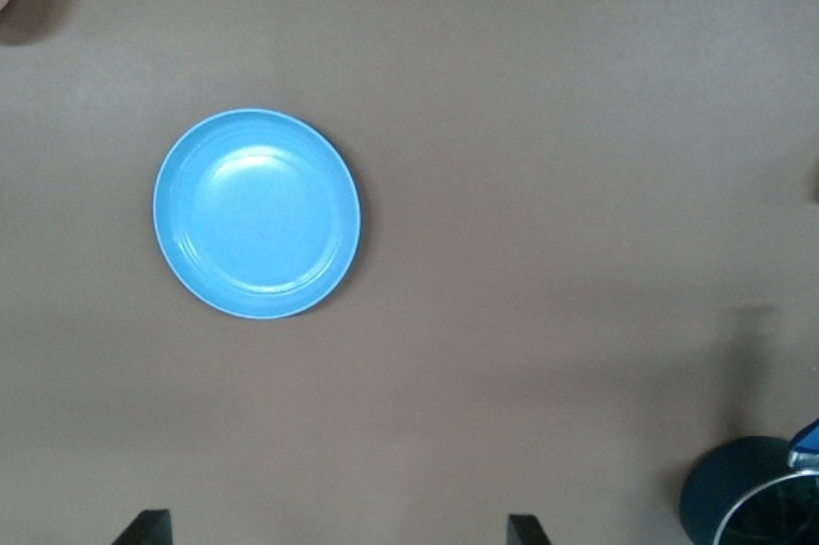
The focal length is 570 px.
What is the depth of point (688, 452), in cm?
62.7
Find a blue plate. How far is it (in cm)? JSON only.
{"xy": [258, 211], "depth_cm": 56.1}
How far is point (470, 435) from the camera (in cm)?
62.8
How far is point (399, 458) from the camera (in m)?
0.64
